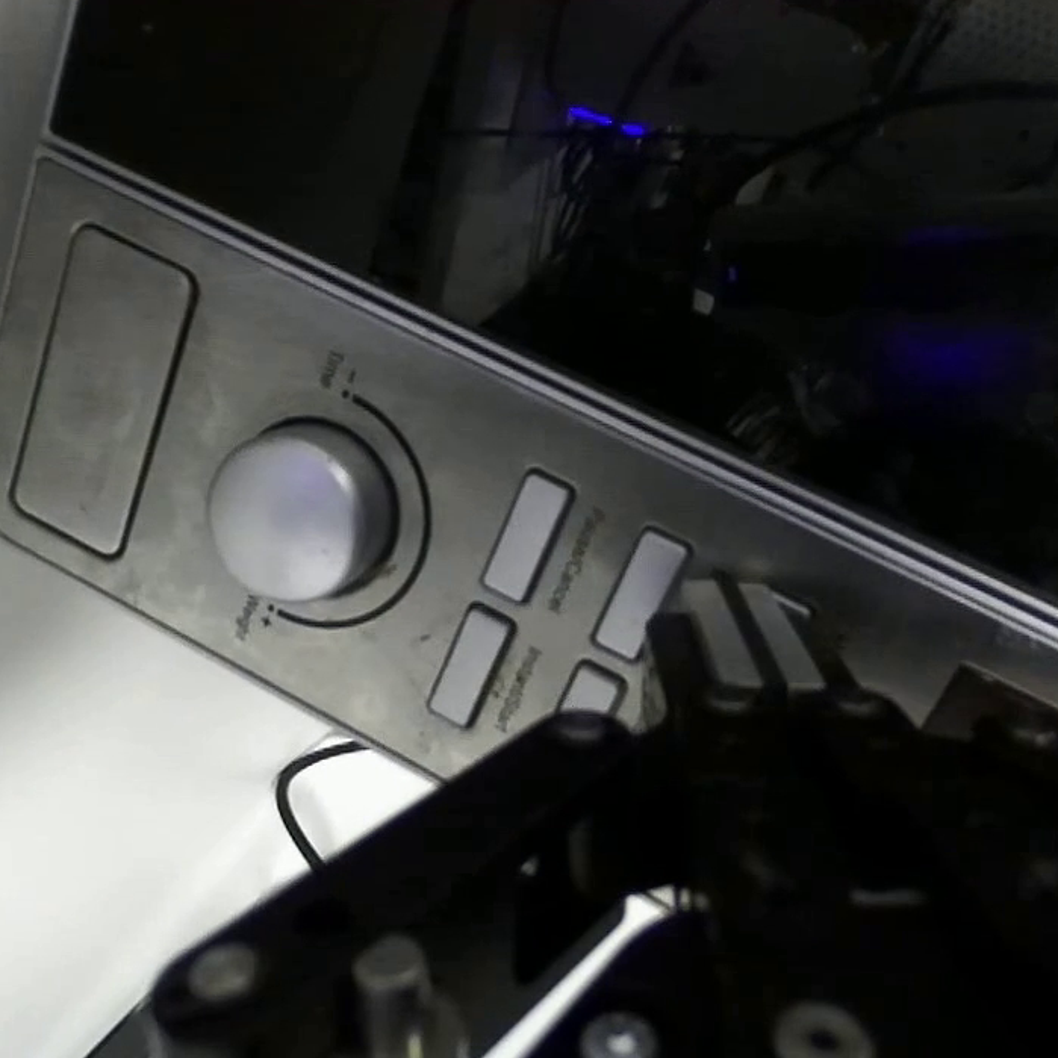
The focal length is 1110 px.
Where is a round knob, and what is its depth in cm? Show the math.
Pixel: (298, 509)
Endpoints: (212, 543), (393, 482)
Size in pixels = √((393 − 212)² + (543 − 482)²) = 191 px
Real size ≈ 3.3 cm
Depth = focal length × real size / size in pixels = 1110 × 3.3 / 191 = 19.2 cm
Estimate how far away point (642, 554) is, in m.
0.18
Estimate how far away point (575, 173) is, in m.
0.17
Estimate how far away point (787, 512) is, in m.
0.17
